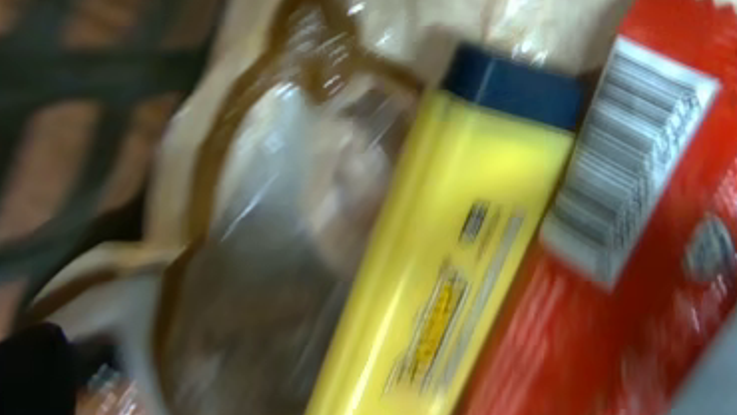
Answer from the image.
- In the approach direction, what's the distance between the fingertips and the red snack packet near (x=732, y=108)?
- 0.9 cm.
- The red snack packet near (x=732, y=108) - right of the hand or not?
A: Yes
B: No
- A
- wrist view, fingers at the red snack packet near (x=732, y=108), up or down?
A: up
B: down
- A
